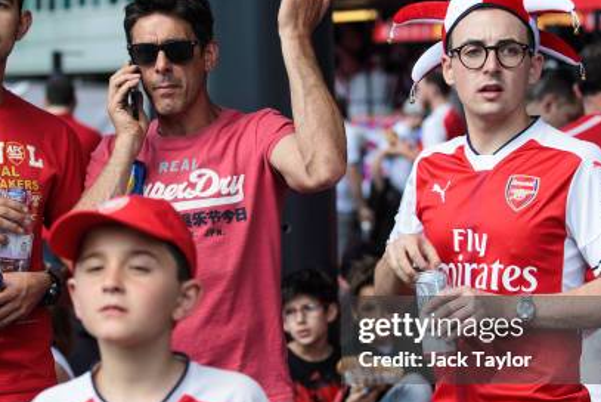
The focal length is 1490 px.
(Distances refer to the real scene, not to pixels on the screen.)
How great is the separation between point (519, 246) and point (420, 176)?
470mm

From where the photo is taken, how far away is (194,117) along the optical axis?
4552mm

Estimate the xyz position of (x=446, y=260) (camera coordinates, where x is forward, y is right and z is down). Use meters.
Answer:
(4.10, 0.40, 0.16)

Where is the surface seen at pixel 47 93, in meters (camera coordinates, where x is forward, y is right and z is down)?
(11.11, -1.89, -0.80)

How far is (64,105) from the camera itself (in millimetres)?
11072

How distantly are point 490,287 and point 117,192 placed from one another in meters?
1.11

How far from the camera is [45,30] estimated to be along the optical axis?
64.2m

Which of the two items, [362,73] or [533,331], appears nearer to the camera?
[533,331]

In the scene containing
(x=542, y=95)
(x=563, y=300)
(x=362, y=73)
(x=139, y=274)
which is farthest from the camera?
(x=362, y=73)

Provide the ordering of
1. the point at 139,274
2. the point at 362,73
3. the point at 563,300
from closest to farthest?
1. the point at 139,274
2. the point at 563,300
3. the point at 362,73

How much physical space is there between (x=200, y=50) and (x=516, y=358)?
4.48ft

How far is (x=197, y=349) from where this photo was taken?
428 centimetres

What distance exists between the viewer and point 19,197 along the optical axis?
443 cm

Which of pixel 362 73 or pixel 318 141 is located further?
pixel 362 73

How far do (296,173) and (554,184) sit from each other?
2.53 ft

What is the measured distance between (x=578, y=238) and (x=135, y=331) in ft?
4.37

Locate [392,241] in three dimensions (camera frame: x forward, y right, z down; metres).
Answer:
(4.18, 0.26, 0.11)

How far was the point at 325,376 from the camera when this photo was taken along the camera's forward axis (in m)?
7.97

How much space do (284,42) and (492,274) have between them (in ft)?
3.23

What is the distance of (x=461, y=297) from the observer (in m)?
3.86

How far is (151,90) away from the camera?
14.9 ft

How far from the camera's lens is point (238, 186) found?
438 centimetres
